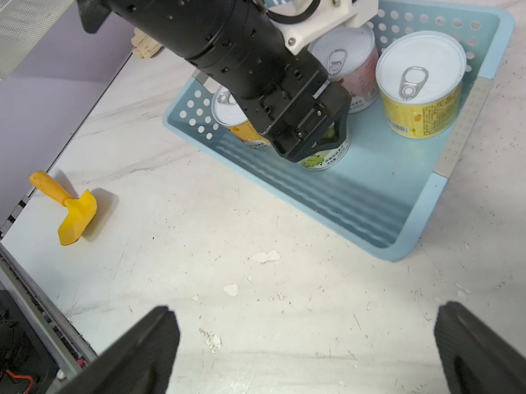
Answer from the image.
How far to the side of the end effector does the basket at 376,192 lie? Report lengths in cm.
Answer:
Right: 7.1 cm.
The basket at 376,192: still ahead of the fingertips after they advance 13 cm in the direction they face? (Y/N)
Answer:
Y.
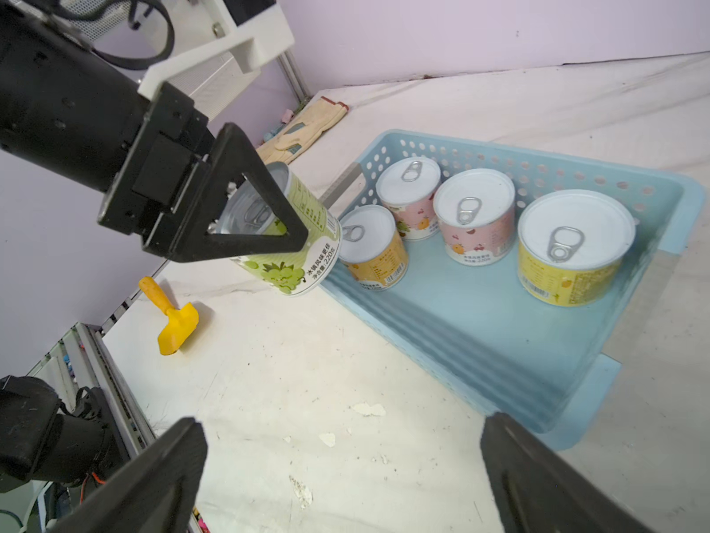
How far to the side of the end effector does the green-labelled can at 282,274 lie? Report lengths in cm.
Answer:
Left: 4.3 cm.
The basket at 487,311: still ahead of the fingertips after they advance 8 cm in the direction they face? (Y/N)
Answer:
Y.
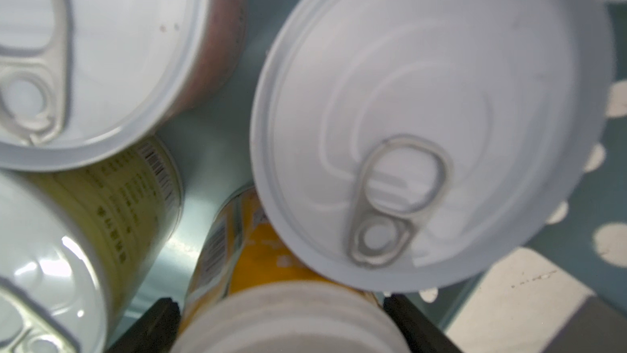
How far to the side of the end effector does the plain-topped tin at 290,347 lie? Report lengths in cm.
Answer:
Right: 0.2 cm.
